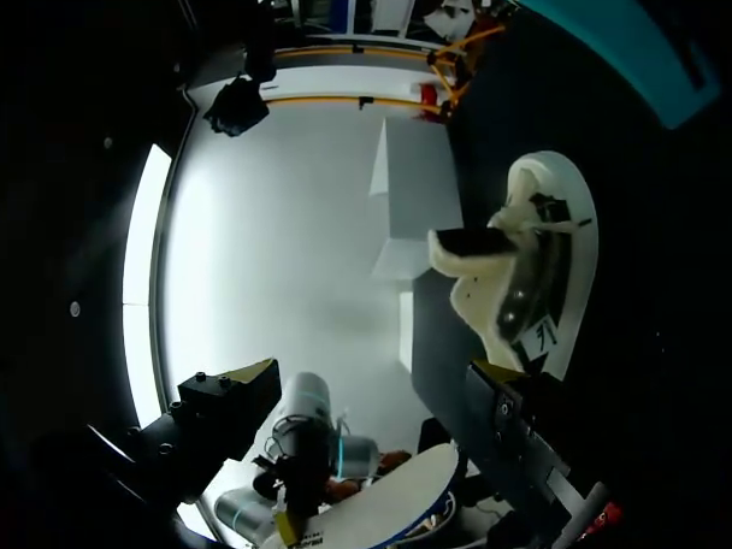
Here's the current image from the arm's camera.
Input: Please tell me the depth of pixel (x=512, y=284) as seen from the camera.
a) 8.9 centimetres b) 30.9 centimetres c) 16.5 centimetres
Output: c
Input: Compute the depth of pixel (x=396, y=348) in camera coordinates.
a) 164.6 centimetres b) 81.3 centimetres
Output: a
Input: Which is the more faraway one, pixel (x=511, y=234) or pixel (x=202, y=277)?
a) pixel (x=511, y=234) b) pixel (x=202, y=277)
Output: b
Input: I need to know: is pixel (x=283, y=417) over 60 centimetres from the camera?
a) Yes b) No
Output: b
